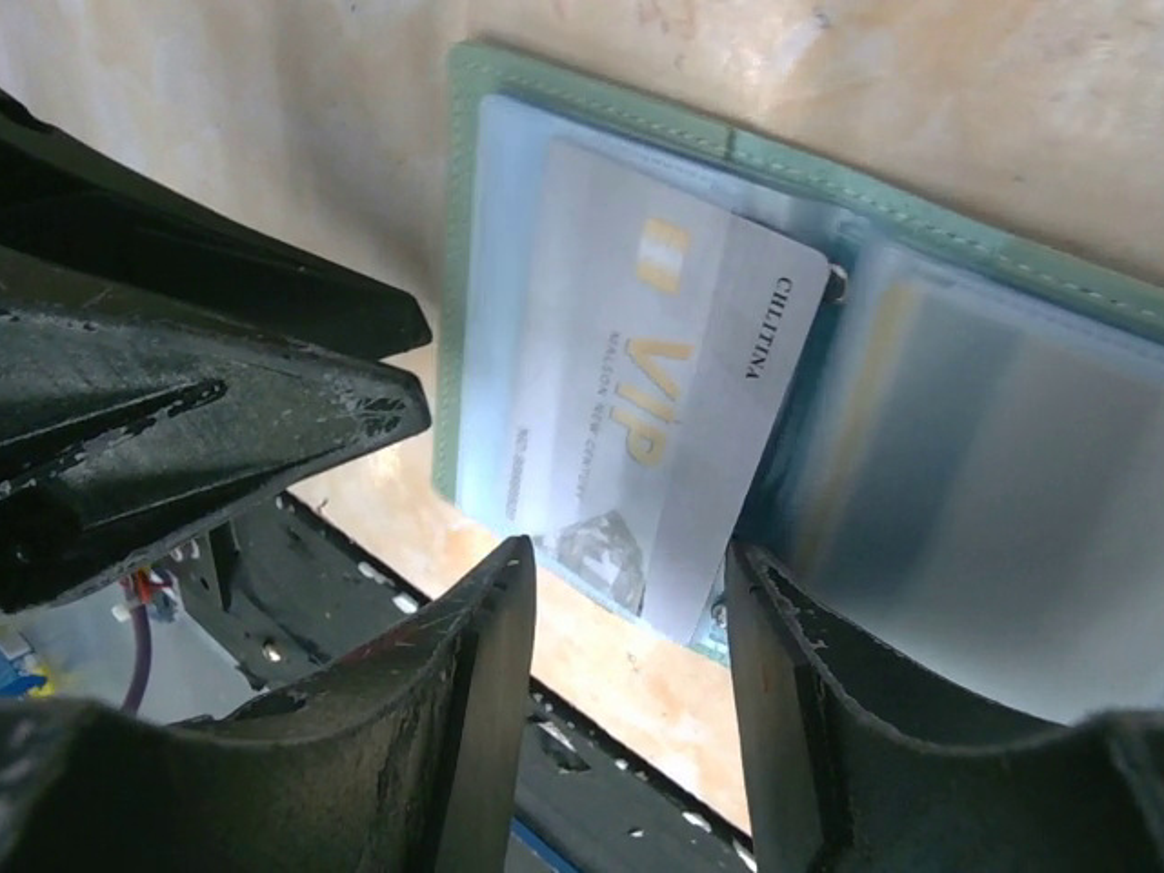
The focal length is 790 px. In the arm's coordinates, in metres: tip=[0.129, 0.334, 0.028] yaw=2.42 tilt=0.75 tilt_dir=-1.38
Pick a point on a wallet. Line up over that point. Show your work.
Wallet: at (1086, 482)
Where the gripper would land: (650, 535)
Error right in the image ≈ 0.069 m
Error up in the image ≈ 0.033 m
Image right, in the arm's axes = (cos(yaw), sin(yaw)) = (cos(2.42), sin(2.42)) = (-0.751, 0.661)
Image up, in the arm's axes = (-sin(yaw), cos(yaw)) = (-0.661, -0.751)
Move = error right × image right + error up × image up = 0.069 × (-0.751, 0.661) + 0.033 × (-0.661, -0.751) = (-0.074, 0.021) m
Target = tip + move = (0.129, 0.334) + (-0.074, 0.021) = (0.055, 0.355) m
Distance to move = √((-0.074)² + 0.021²) = 0.077 m
Already lined up (within 0.02 m)? 0.077 ≥ 0.02, so no
